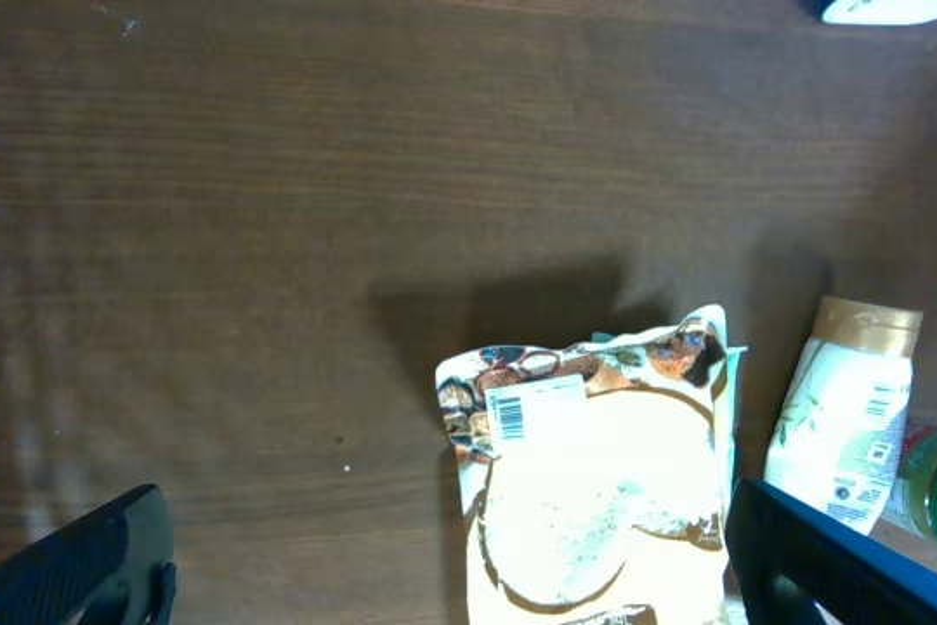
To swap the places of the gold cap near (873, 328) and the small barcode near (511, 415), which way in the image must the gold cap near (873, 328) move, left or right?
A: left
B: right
A
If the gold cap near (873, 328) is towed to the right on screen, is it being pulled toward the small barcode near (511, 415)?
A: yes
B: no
B
